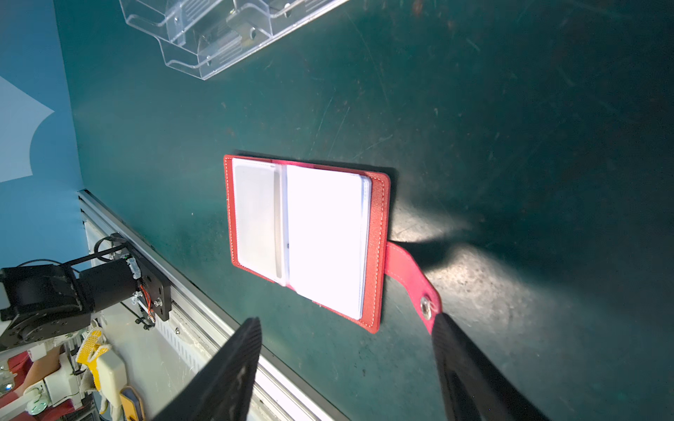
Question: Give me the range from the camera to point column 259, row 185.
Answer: That's 19.7 cm.

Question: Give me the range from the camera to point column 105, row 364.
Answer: That's 57.6 cm.

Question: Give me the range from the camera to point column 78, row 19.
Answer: That's 37.0 cm.

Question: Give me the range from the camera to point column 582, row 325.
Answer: That's 10.8 cm.

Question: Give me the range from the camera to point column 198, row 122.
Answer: That's 24.3 cm.

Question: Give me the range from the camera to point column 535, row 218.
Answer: That's 11.0 cm.

